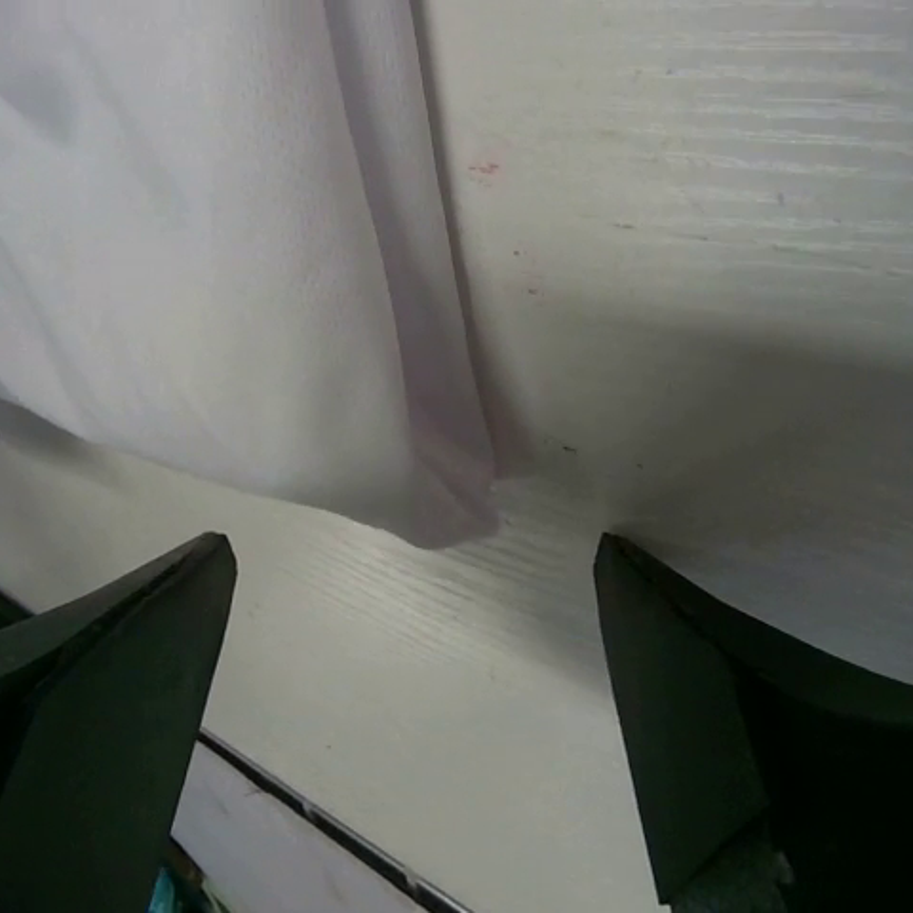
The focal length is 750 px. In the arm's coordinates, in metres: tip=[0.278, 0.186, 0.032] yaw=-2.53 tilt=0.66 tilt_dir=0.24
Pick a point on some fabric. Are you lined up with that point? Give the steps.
Fabric: pixel (19, 141)
Going straight down, the gripper lands at: (469, 500)
Offset right in the picture ≈ -0.139 m
Offset up in the picture ≈ 0.054 m
Picture right, in the arm's axes = (cos(yaw), sin(yaw)) = (cos(-2.53), sin(-2.53)) = (-0.819, -0.574)
Picture up, in the arm's axes = (-sin(yaw), cos(yaw)) = (0.574, -0.819)
Move = offset right · picture right + offset up · picture up = -0.139 · (-0.819, -0.574) + 0.054 · (0.574, -0.819) = (0.145, 0.036) m
New position = tip + move = (0.278, 0.186) + (0.145, 0.036) = (0.423, 0.222) m
Distance to move = √(0.145² + 0.036²) = 0.149 m
Lined up (within 0.02 m)? 0.149 ≥ 0.02, so no
